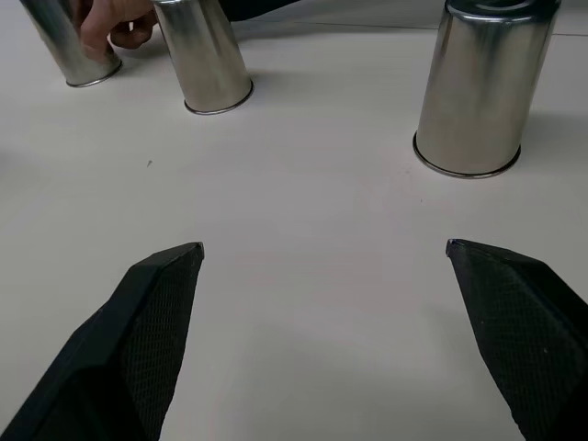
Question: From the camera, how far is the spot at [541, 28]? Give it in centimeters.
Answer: 15.6 cm

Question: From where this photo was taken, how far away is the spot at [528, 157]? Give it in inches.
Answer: 8.2 in

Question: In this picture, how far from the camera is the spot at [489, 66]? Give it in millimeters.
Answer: 167 mm

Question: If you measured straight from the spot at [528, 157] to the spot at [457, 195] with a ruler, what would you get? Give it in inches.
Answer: 2.0 in

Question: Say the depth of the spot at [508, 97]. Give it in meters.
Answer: 0.176 m

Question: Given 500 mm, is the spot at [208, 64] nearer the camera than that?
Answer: yes

